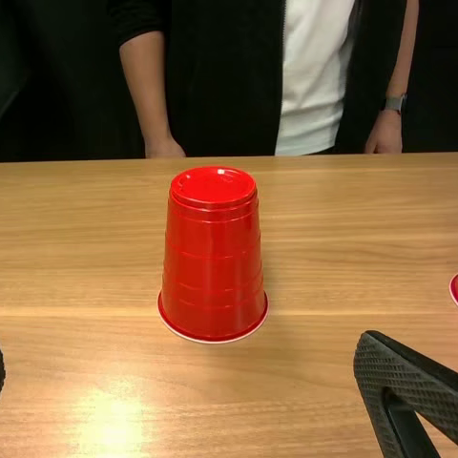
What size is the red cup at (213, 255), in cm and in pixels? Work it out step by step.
Physical size ≈ 13.5 cm
Edges: (213, 167), (213, 342)
Apparent size = 342 - 167 = 175 px
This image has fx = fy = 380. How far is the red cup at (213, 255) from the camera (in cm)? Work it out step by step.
Distance from the camera = focal length * physical size / apparent size = 380 * 13.5 / 175 = 29.3 cm
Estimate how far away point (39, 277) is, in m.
0.370
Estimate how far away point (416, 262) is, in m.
0.359
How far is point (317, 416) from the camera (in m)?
0.235
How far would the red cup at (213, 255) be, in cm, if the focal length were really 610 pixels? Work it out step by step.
Distance from the camera = focal length * physical size / apparent size = 610 * 13.5 / 175 = 47.1 cm
